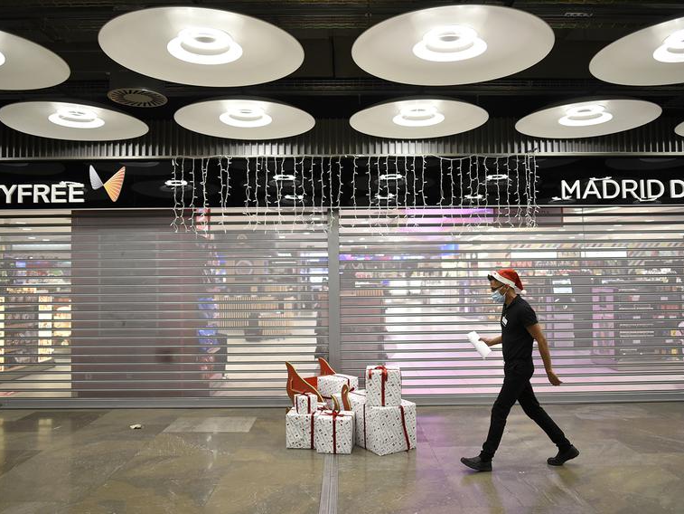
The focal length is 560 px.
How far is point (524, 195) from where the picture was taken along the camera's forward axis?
6969 millimetres

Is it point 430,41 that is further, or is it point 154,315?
point 154,315

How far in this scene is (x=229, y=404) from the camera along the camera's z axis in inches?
275

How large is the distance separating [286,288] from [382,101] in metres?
3.18

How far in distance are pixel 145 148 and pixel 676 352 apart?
23.6ft

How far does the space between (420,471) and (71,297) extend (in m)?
5.03

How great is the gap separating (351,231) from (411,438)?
2.89 m

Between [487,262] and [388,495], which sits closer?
[388,495]

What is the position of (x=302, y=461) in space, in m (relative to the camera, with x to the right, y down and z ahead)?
(-0.34, 1.76, 4.80)

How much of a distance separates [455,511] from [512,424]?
2.47 metres

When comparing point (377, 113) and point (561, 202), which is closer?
point (377, 113)

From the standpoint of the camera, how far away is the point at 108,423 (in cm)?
626

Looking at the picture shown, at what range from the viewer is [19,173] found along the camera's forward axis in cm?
700

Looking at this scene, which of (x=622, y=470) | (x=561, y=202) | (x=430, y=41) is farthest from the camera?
(x=561, y=202)

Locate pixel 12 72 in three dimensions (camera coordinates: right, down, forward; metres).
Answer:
(-2.30, -1.28, 3.91)

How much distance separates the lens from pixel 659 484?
4.14 meters

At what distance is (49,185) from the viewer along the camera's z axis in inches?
274

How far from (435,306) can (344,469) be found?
2990 mm

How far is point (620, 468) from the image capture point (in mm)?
4492

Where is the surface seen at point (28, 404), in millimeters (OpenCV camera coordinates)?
(-3937, 1845, 7052)

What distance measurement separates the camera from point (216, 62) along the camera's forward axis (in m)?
3.71

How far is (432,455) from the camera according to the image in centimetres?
491

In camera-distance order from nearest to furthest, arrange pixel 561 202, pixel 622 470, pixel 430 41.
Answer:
pixel 430 41, pixel 622 470, pixel 561 202
